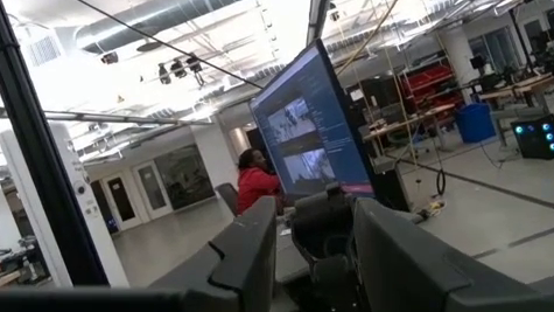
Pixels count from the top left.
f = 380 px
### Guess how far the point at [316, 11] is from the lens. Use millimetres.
That's 3420 millimetres.

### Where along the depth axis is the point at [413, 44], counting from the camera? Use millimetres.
5138 millimetres from the camera.

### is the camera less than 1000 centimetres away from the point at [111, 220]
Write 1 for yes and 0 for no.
1

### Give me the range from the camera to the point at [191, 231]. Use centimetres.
Around 469.7 centimetres.

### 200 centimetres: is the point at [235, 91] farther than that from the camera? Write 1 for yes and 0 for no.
1

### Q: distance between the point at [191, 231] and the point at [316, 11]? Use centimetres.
Close to 295.4 centimetres.

